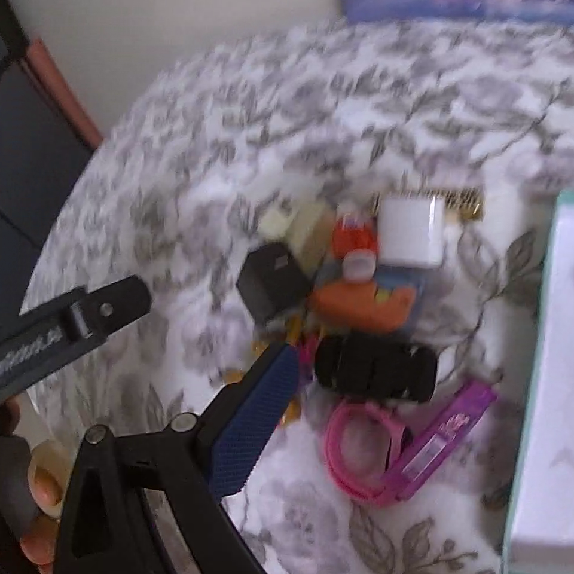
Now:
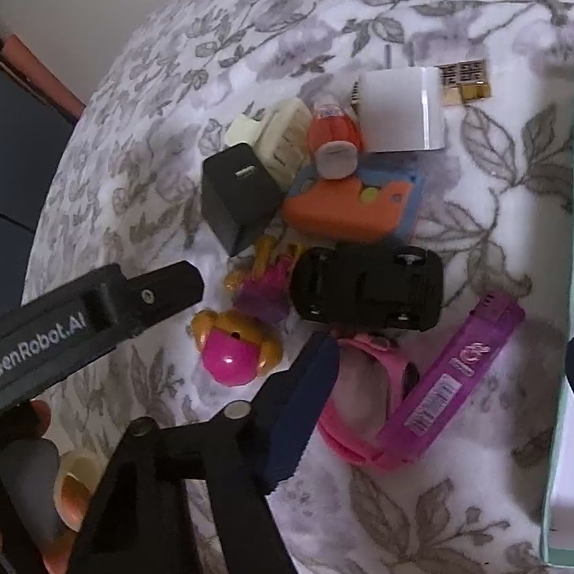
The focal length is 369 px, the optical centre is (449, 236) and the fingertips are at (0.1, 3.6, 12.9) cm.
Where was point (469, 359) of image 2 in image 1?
[453, 426]
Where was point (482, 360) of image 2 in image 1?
[463, 427]
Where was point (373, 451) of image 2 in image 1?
[372, 492]
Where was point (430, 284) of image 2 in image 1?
[426, 370]
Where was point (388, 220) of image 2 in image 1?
[396, 319]
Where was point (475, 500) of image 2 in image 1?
[451, 534]
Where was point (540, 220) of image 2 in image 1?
[514, 325]
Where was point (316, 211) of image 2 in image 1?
[339, 304]
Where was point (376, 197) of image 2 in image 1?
[388, 299]
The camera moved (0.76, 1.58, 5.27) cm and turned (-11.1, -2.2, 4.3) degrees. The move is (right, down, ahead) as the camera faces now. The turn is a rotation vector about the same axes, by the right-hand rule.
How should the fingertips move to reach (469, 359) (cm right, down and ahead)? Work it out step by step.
In image 1: (453, 426)
Lens distortion: too large to triangulate
Estimated depth ≈ 14.1 cm
Right of the camera ≈ 0.8 cm
Down from the camera ≈ 4.9 cm
Offset = (right, down, depth) - fingertips = (0.8, 4.9, 14.1) - (0.1, 3.6, 12.9) = (0.7, 1.3, 1.2) cm
Between the fingers? maybe
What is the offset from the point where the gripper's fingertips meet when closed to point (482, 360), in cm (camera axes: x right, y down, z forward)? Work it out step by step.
In image 1: (463, 427)
Lens distortion: too large to triangulate
Estimated depth ≈ 14.3 cm
Right of the camera ≈ 1.3 cm
Down from the camera ≈ 5.0 cm
Offset = (right, down, depth) - fingertips = (1.3, 5.0, 14.3) - (0.1, 3.6, 12.9) = (1.2, 1.4, 1.4) cm
Between the fingers? maybe
